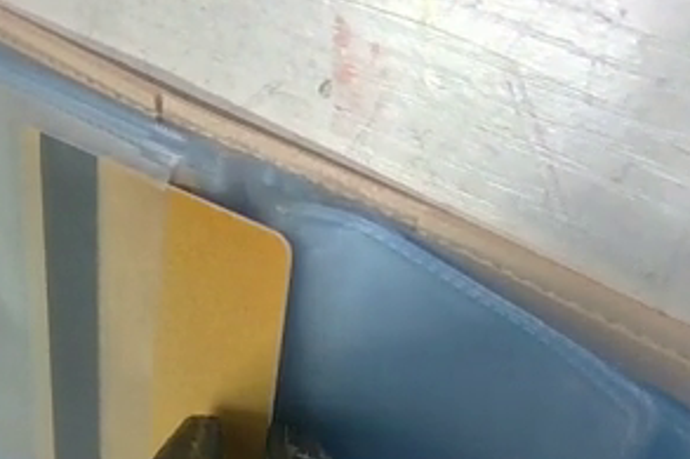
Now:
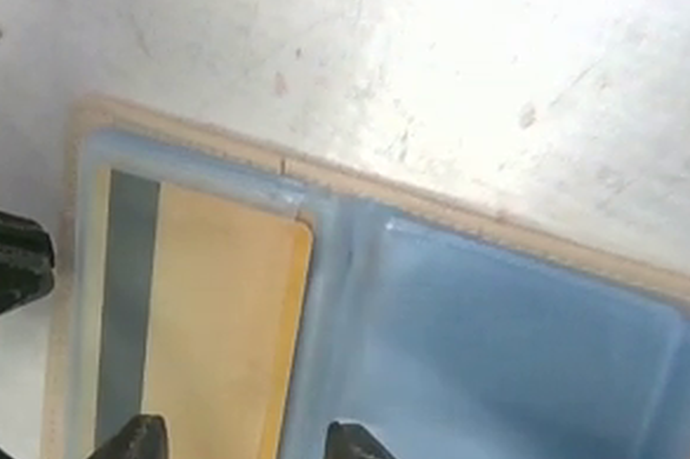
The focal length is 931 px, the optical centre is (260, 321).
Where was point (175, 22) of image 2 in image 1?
out of view
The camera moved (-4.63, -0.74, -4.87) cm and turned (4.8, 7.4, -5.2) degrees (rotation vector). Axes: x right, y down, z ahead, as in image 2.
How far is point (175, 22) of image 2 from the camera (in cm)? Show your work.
Same point in image 1: out of view, so can't triangulate
Depth ≈ 19.4 cm
